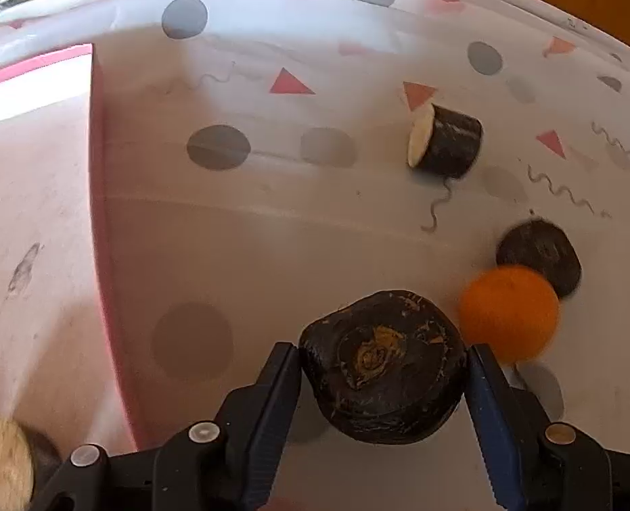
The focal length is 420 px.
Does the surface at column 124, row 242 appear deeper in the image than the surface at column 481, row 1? No
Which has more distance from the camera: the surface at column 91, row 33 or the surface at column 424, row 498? My answer is the surface at column 91, row 33.
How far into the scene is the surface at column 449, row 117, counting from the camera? It's about 18.6 centimeters away.
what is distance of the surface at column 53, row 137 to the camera I'd estimate 17.8 centimeters.
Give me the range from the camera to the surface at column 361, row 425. The surface at column 361, row 425 sits about 10.2 centimeters away.
